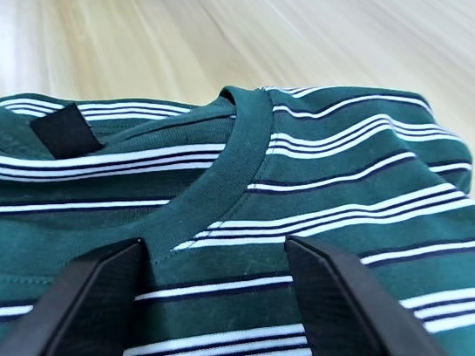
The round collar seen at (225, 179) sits 12 centimeters from the camera.
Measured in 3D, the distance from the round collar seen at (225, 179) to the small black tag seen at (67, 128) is 7 centimeters.
